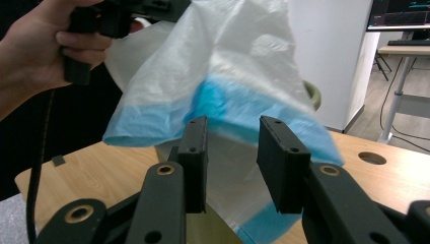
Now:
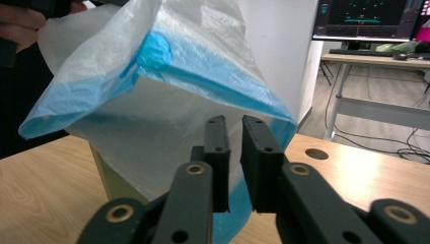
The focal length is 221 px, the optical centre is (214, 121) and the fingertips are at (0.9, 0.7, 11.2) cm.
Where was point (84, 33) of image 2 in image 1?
[144, 49]
